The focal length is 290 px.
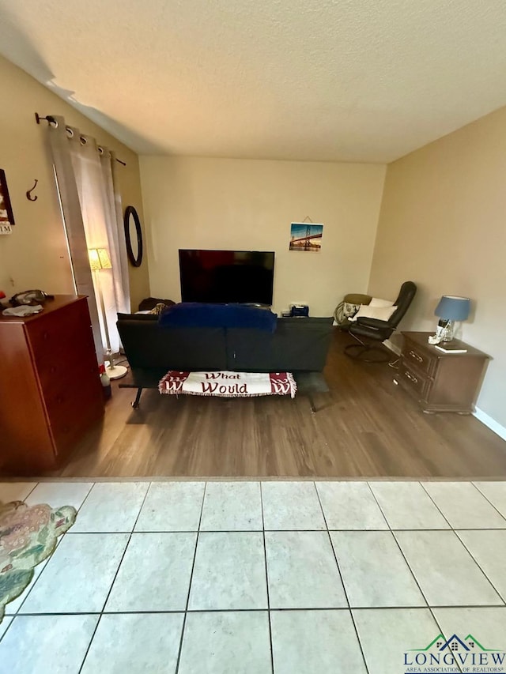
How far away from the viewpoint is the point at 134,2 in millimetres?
1366

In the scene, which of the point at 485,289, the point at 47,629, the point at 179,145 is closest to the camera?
the point at 47,629

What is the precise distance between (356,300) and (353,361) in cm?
132

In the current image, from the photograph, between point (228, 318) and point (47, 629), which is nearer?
point (47, 629)

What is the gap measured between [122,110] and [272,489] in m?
3.39

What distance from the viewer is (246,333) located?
2.31 meters

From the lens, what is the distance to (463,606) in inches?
48.4

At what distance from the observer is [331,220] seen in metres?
4.52

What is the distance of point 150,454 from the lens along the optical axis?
79.7 inches

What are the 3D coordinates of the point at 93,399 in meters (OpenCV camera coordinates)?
(-1.26, 0.50, 2.27)

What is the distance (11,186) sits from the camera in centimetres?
199

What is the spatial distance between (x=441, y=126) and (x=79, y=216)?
348cm

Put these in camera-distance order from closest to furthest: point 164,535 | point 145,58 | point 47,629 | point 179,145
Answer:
point 47,629 < point 164,535 < point 145,58 < point 179,145

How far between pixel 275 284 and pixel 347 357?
1782 millimetres

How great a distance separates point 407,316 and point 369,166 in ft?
7.79

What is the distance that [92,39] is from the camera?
163 cm

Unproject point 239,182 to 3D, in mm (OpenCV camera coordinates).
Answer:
(-198, -2337, 4344)

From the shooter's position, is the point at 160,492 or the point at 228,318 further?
the point at 228,318

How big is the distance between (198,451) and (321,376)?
1.26 meters

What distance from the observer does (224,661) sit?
3.45 ft

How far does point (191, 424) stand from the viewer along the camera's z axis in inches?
92.6

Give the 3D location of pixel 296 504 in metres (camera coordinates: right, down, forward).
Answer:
(0.26, 0.98, 1.67)
